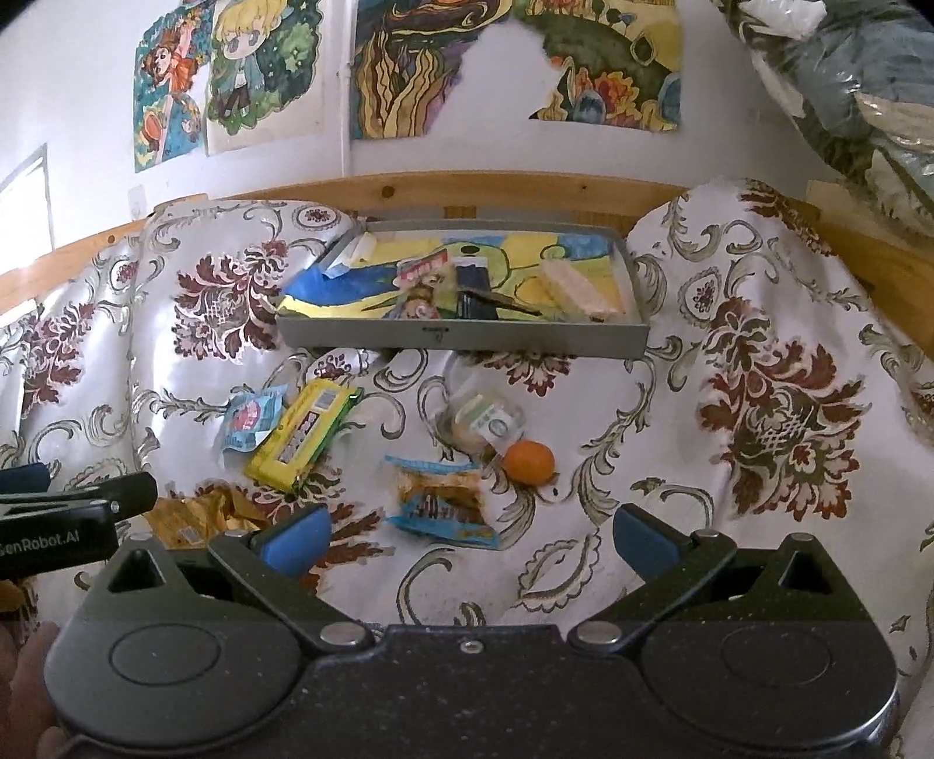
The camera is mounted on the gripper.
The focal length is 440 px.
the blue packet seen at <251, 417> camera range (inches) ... 13.5
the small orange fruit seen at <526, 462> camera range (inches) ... 11.8
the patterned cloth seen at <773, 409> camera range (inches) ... 9.7
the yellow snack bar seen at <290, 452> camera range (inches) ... 12.6
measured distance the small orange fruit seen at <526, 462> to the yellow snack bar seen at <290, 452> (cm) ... 18.1
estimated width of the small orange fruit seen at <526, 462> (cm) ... 3.7
